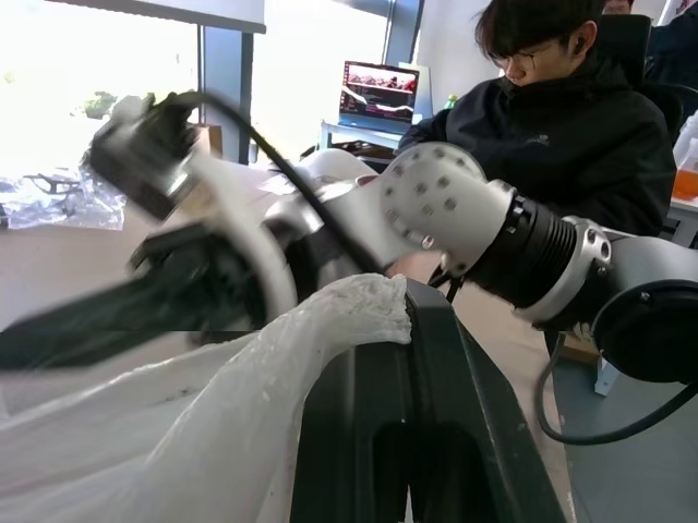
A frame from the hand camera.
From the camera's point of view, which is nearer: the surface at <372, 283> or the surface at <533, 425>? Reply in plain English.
That would be the surface at <372, 283>.
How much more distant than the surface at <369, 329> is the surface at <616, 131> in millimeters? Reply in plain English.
768 mm.
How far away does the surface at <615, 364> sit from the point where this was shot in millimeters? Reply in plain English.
That's 220 mm.
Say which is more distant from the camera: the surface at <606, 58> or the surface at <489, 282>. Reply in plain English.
The farther one is the surface at <606, 58>.
